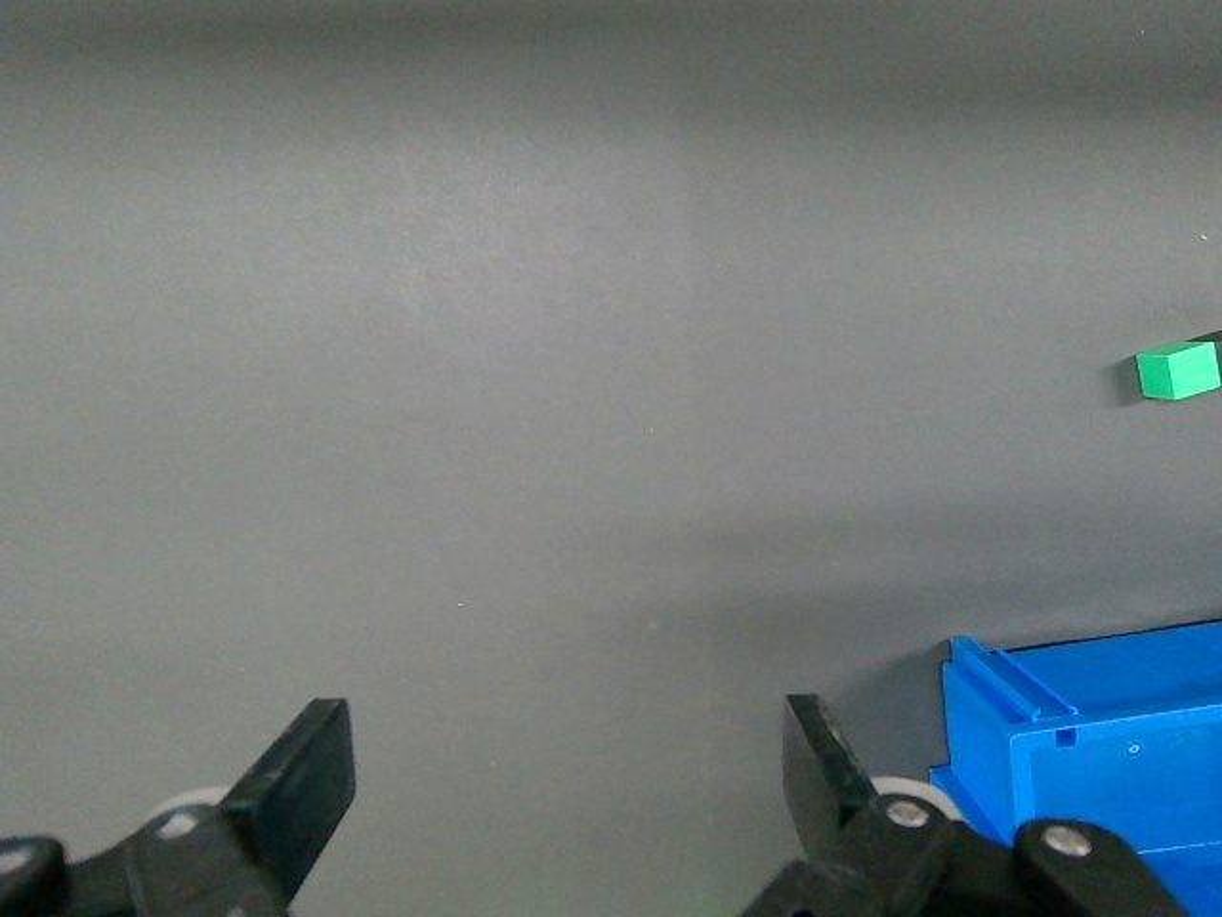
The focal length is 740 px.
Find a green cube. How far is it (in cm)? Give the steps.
Location: (1177, 373)
Edges: (1173, 345), (1185, 398)
Size in the image = √((1185 − 1173)² + (398 − 345)²) = 54 px
Actual size ≈ 4.0 cm
Distance from the camera = focal length × actual size / size in the image = 740 × 4.0 / 54 = 54.8 cm
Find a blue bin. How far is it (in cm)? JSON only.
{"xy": [1089, 736], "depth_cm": 46.5}
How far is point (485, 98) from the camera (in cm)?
54.3
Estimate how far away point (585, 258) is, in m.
0.563
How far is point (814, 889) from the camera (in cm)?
8.4
